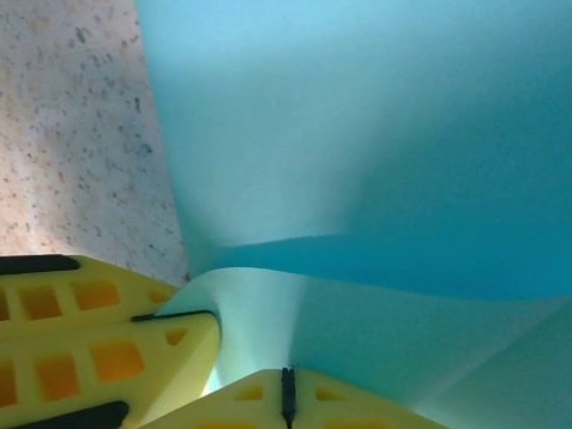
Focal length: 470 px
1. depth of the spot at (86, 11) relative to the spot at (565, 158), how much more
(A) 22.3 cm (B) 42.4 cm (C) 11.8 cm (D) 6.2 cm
D
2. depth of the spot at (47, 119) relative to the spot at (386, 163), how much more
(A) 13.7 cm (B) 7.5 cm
B
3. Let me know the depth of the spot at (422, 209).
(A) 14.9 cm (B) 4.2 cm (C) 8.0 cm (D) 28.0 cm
C
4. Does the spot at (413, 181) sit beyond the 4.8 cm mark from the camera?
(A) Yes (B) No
A
